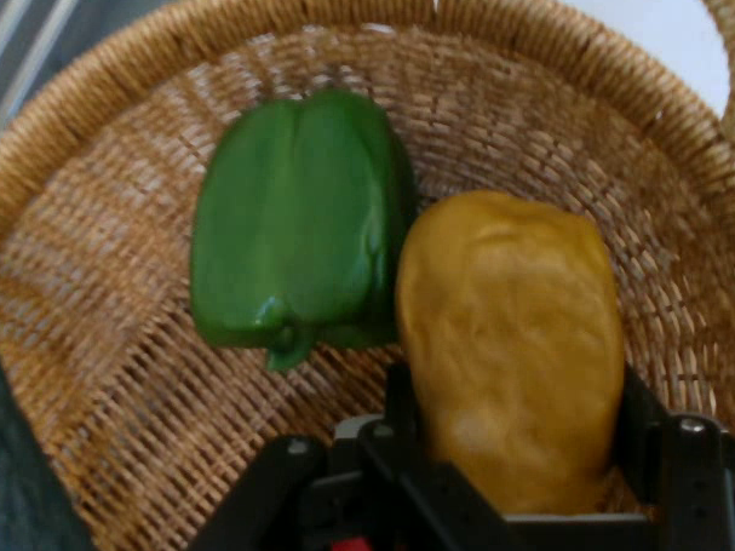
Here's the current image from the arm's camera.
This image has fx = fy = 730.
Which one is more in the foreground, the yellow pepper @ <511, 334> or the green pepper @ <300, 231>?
The yellow pepper
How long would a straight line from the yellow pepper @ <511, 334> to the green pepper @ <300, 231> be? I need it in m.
0.080 metres
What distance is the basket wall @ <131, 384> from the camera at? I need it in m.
0.281 metres
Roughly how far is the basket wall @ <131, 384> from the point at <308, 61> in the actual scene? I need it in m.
0.138 metres
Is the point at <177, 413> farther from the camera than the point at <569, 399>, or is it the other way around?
The point at <177, 413>
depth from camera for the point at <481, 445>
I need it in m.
0.154 metres
